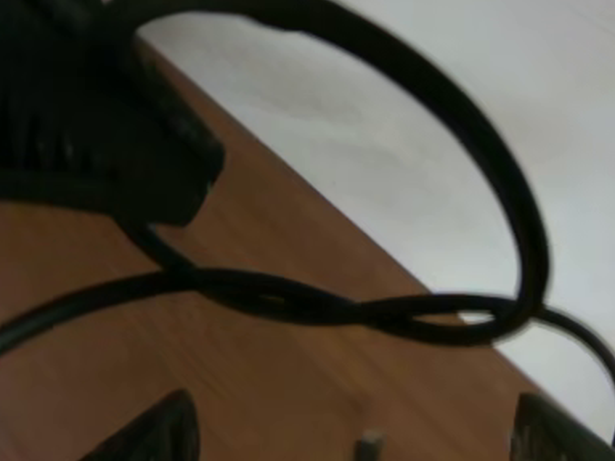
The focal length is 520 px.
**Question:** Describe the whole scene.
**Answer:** A black cable loops and twists around itself in the foreground, with a dark, blocky object at the upper left. Behind it is a brown surface that meets a pale area along a diagonal edge. Blurry dark shapes show along the bottom of the view.

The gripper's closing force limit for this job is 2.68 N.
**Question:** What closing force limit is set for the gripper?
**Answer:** The closing force limit is 2.68 N.

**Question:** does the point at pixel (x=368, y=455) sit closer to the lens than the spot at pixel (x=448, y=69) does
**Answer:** No.

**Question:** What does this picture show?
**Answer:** It shows a close view of a looped black cable beside a dark object, over a brown surface and a pale area.

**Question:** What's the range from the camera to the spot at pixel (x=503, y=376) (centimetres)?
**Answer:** 51.5 cm.

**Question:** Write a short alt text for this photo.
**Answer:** A twisted black cable seen up close against a brown and pale background.

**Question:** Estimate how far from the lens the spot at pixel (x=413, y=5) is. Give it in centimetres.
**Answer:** I'd estimate 38.7 cm.

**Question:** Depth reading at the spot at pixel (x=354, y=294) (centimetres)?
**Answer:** Around 55.5 cm.

